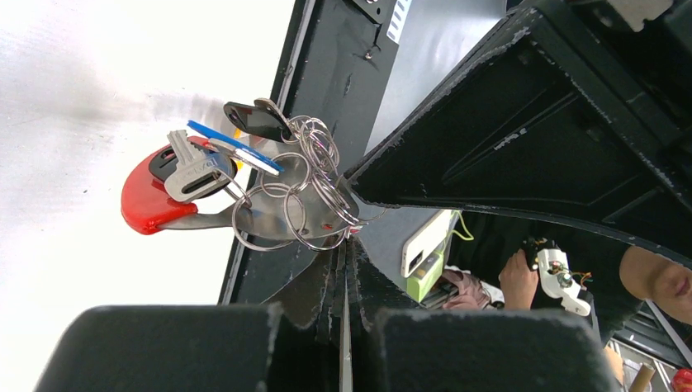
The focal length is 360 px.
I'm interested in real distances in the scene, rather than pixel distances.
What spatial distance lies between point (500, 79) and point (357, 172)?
0.192 feet

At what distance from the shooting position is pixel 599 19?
0.270 feet

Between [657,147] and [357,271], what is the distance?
84mm

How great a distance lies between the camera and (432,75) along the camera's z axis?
0.50 metres

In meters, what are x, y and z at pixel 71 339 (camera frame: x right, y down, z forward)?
(-0.025, 0.013, 0.032)

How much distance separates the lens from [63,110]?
19.1cm

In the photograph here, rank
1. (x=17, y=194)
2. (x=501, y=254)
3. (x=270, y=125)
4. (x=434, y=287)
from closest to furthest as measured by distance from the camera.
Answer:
(x=270, y=125) < (x=17, y=194) < (x=434, y=287) < (x=501, y=254)

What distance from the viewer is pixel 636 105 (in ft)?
0.29

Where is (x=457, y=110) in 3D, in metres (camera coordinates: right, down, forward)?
(0.035, -0.027, 0.112)

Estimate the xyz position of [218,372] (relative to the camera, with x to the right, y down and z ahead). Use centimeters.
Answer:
(-1.1, 1.5, 3.0)

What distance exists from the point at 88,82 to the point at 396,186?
181 millimetres

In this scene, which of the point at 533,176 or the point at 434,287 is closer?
the point at 533,176

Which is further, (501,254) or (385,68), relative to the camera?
(501,254)

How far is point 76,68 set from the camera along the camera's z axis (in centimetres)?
18.9

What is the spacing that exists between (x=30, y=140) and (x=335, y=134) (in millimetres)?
245

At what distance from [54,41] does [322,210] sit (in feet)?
0.55

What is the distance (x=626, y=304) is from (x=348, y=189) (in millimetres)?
1063

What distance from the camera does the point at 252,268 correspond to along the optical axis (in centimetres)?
34.7

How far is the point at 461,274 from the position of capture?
1.04m

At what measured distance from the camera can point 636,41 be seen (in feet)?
0.26

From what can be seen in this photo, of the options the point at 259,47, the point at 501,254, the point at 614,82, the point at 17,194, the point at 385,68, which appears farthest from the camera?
the point at 501,254

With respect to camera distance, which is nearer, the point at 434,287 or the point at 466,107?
the point at 466,107

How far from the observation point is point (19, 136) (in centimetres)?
18.1
